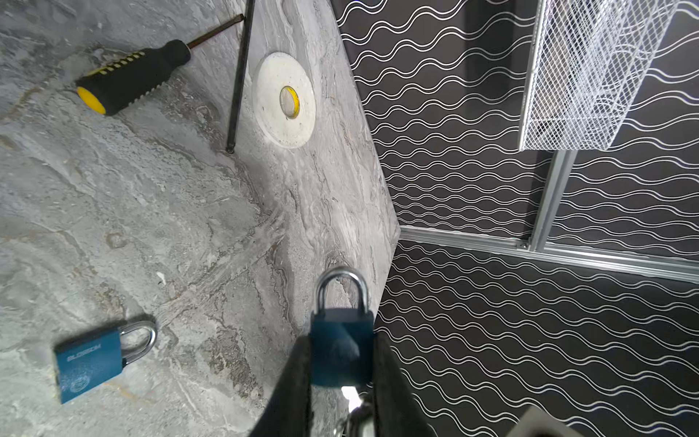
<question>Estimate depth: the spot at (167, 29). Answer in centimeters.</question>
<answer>22.4 centimetres</answer>
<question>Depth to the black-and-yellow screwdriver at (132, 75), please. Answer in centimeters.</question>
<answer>18.4 centimetres</answer>
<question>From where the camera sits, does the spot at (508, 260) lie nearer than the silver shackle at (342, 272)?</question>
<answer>no</answer>
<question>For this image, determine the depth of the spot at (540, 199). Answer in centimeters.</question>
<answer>61.4 centimetres</answer>
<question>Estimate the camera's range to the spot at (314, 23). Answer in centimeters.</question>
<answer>40.2 centimetres</answer>
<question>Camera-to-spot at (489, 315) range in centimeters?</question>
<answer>66.2 centimetres</answer>
